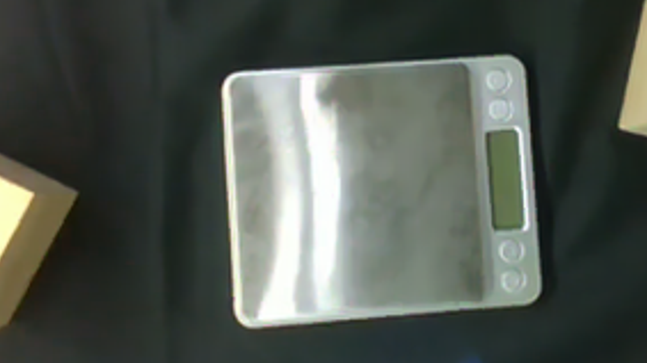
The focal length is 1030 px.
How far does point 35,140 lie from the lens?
17.41 inches

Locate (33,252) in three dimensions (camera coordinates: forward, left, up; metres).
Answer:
(0.420, 0.111, -0.027)

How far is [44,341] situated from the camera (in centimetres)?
44.1

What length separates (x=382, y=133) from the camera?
1.404 feet

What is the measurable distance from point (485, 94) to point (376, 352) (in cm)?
11.7

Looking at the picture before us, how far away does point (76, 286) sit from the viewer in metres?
0.44

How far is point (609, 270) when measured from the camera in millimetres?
430

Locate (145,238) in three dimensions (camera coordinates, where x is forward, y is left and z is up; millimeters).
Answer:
(440, 72, -23)

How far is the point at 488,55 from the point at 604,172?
2.79 inches

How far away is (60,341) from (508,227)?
0.19 m

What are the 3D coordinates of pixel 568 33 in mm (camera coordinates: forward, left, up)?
(431, -104, 64)

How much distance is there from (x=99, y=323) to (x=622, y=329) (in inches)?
8.52

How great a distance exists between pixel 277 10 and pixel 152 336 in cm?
14.4

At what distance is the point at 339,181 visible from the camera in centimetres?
42.8

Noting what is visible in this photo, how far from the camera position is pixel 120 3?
0.44 m

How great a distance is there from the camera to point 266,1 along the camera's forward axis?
0.44 m

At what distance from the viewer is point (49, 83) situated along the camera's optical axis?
442 mm

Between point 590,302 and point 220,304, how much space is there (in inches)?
6.08
